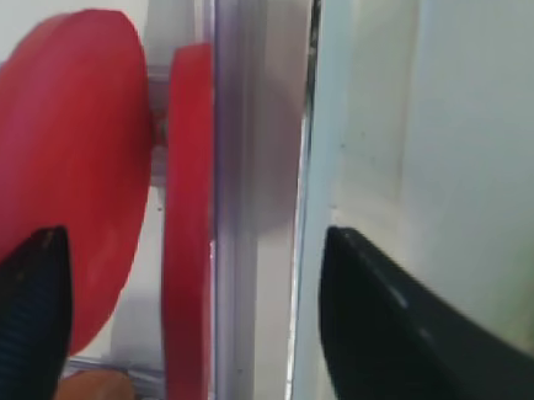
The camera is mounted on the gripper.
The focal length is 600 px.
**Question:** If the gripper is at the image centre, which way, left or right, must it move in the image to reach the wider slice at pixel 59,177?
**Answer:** Left

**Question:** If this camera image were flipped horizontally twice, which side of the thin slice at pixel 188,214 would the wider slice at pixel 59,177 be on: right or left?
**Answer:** Left

